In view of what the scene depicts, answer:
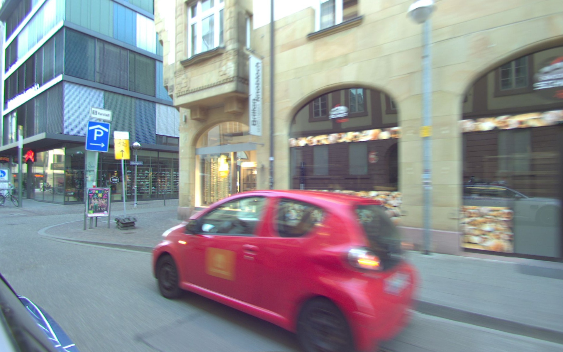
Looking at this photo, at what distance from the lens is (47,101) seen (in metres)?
19.8

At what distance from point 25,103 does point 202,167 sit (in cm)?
2112

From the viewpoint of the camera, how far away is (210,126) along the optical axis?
10147 millimetres

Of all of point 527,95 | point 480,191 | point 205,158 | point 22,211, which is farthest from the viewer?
point 22,211

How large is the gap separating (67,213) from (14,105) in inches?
750

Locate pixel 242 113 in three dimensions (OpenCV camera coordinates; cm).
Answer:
(-105, -182, 898)

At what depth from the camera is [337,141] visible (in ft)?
23.9

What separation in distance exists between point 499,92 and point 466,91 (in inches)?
129

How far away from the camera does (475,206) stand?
219 inches

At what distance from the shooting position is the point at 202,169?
1103 cm

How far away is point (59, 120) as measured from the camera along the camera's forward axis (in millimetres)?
18531

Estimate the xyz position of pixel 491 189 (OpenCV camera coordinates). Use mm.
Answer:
(4923, 317, 6711)

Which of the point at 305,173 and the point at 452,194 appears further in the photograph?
the point at 305,173

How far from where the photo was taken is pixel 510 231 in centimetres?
521

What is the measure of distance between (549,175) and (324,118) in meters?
11.3

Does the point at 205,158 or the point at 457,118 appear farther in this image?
the point at 205,158

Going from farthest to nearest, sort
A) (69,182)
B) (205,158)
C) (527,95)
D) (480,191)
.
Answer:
(69,182), (205,158), (527,95), (480,191)

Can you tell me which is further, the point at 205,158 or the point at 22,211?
the point at 22,211

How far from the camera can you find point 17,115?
24.8 metres

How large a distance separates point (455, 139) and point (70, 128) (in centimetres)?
2062

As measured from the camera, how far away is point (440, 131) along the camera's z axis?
575 cm

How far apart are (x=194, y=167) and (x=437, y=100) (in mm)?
7984

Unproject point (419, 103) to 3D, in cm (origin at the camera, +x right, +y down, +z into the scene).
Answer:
(289, -142, 593)
